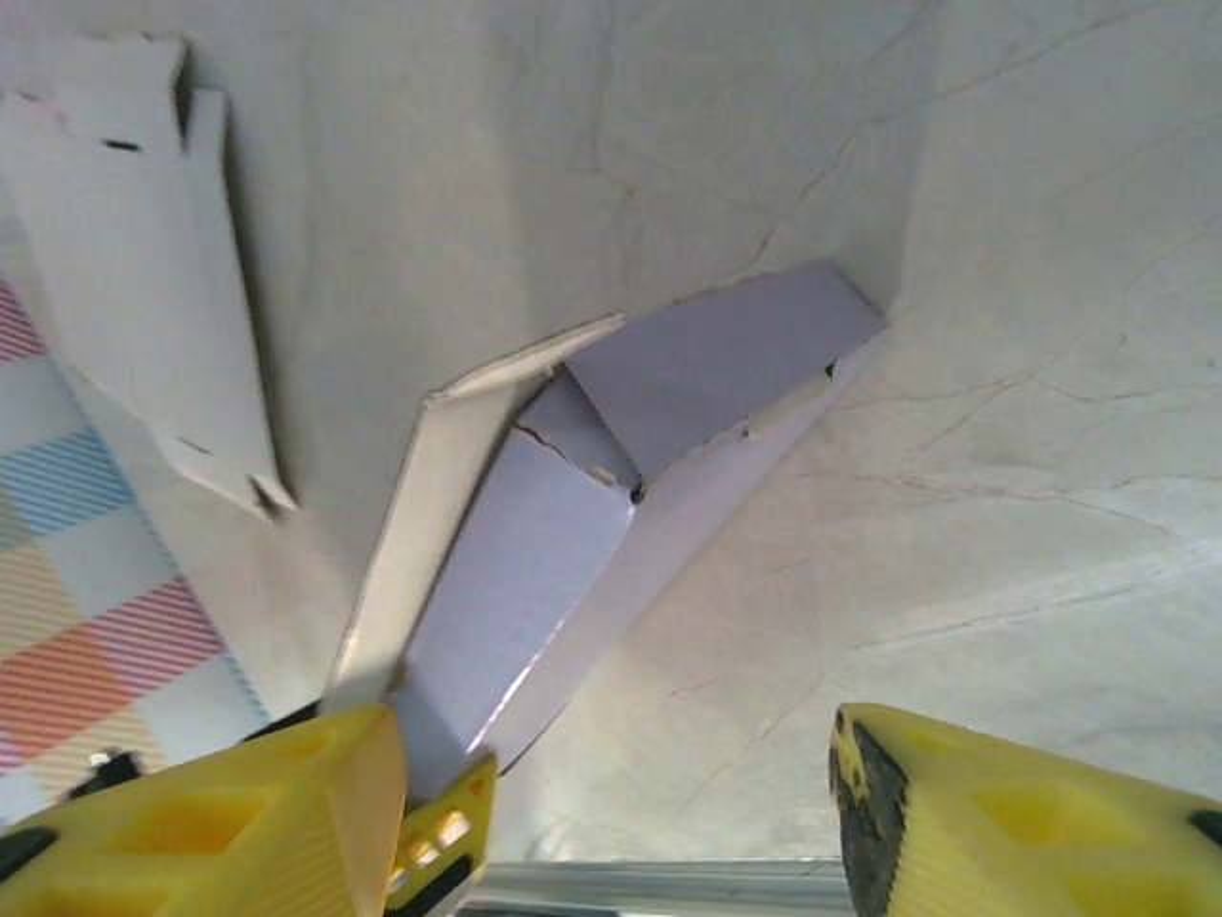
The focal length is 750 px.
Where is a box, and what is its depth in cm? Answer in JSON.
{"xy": [554, 554], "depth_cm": 15.2}
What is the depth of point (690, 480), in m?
0.159
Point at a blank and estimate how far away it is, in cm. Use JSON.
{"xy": [134, 249], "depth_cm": 48.3}
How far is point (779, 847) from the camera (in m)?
0.344
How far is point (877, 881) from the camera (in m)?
0.080
